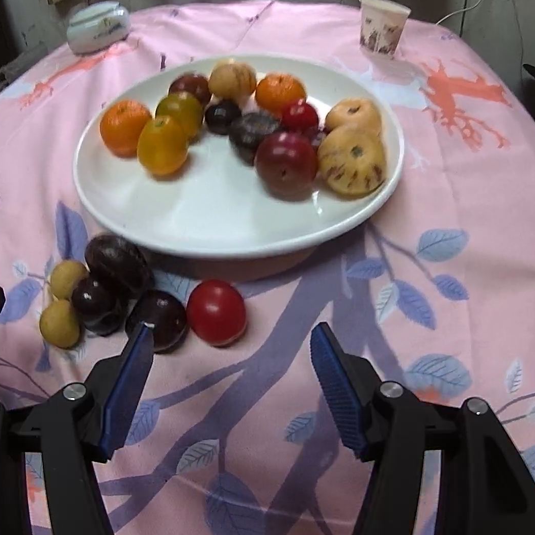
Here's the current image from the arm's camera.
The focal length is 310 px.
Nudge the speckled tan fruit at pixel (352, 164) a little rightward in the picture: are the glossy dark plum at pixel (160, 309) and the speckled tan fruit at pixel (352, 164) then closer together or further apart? further apart
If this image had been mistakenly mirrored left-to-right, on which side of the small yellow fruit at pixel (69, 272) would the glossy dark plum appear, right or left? left
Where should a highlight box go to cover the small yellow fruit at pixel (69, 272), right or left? left
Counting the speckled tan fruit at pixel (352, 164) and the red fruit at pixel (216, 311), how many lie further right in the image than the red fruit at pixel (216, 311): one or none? one
